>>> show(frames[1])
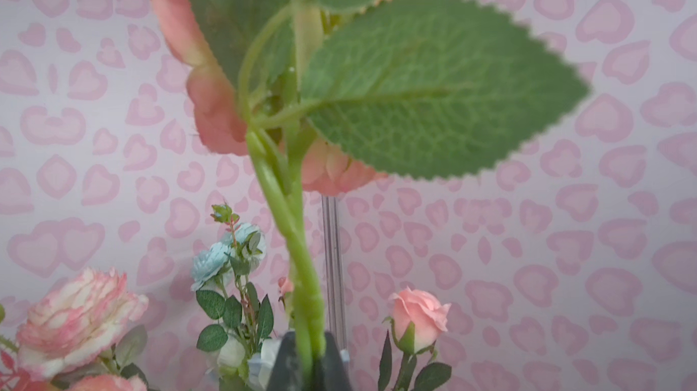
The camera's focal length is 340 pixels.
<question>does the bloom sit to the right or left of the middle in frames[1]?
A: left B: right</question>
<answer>A: left</answer>
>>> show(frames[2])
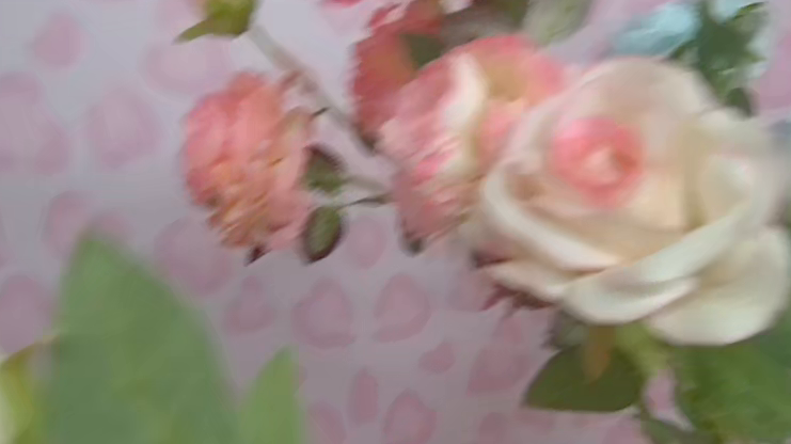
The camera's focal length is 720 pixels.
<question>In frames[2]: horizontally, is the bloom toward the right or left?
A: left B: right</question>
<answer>B: right</answer>
